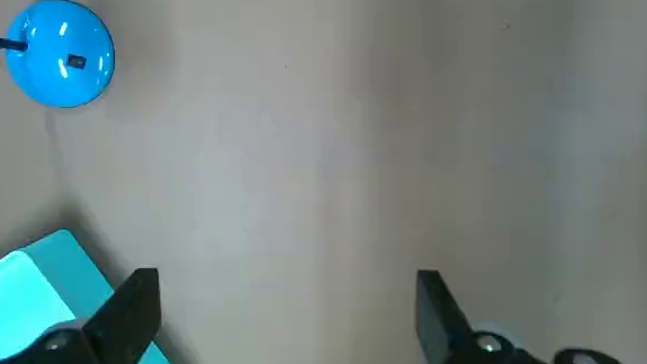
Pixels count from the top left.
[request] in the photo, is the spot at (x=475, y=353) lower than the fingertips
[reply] Yes.
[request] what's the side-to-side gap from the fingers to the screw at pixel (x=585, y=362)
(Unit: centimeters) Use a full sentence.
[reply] To be in line with the screw at pixel (x=585, y=362), the fingertips should slide 6.5 centimeters right.
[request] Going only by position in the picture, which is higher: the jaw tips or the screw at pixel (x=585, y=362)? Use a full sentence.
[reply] In the picture, the jaw tips appear higher than the screw at pixel (x=585, y=362).
